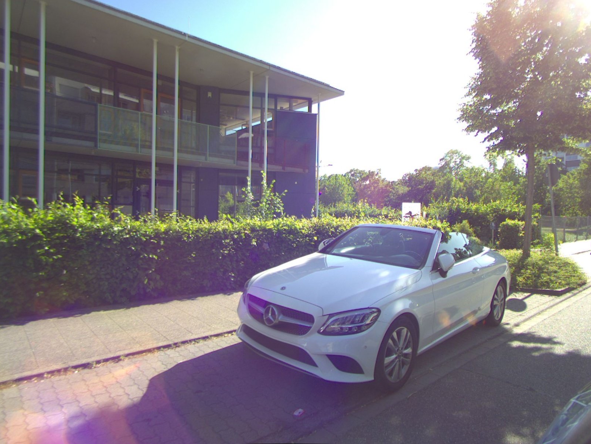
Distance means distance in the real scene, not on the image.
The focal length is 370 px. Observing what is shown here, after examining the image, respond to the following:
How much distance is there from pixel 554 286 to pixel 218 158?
11264 millimetres

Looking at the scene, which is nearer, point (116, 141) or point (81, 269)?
point (81, 269)

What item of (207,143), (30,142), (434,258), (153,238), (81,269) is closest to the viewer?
(434,258)

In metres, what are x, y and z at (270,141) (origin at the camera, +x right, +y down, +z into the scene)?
(-1.12, -3.37, 15.89)

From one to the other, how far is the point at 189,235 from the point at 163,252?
54cm

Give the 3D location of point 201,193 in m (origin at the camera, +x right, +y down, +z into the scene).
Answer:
(-4.22, -1.23, 16.21)

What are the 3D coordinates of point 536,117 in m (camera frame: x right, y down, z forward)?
(5.25, -2.20, 8.08)

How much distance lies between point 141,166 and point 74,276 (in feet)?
40.3

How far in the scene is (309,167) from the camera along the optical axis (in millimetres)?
17476

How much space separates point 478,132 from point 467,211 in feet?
43.7

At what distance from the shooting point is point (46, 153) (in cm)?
1223

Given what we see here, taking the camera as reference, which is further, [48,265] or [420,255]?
[48,265]

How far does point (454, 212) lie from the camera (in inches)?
854

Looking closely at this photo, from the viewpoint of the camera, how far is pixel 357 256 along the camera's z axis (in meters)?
4.33

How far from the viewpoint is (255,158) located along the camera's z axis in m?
15.5

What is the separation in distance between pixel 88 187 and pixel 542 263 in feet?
50.3

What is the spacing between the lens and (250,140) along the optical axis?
14.5 metres

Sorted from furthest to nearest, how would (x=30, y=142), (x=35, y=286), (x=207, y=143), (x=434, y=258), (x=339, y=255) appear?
1. (x=207, y=143)
2. (x=30, y=142)
3. (x=35, y=286)
4. (x=339, y=255)
5. (x=434, y=258)

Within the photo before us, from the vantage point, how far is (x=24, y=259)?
4.68 meters

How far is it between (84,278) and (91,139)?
7810mm

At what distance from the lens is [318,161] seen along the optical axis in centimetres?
1703

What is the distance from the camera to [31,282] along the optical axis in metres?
4.73

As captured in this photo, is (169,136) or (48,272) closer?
(48,272)
